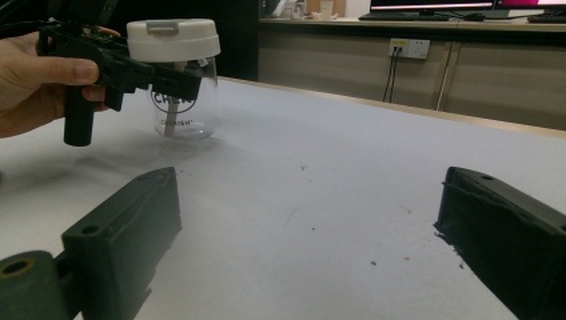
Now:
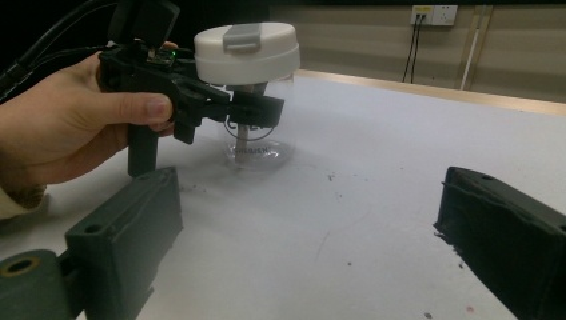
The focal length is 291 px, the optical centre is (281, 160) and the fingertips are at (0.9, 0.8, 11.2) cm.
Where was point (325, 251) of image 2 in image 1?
[293, 220]
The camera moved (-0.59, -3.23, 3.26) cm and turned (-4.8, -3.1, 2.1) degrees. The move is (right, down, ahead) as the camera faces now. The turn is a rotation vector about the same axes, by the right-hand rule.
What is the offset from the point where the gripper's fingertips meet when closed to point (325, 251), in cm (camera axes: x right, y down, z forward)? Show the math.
In image 1: (293, 220)
Lens distortion: small
With the camera's turn undone = (293, 220) rotated by (4.8, 3.1, -2.1) degrees = (310, 194)
Disparity in y = 194 - 251 = -57 px
Pixels from centre = 194 - 160 = 34 px
Depth = (focal length * move down - pixels from centre * move ahead) / disparity = (291 * (-3.23) - 34 * 3.26) / (-57) = (-939.93 - 110.84) / (-57) = -1050.77 / (-57) = 18.4 cm
Right of the camera = (x - centre x) * depth / focal length = (325 - 281) * 18.4 / 291 = 2.8 cm
Down from the camera = (y - centre y) * depth / focal length = (251 - 160) * 18.4 / 291 = 5.8 cm
Offset = (right, down, depth) - fingertips = (2.8, 5.8, 18.4) - (0.9, 0.8, 11.2) = (1.9, 5.0, 7.2) cm
Between the fingers? no
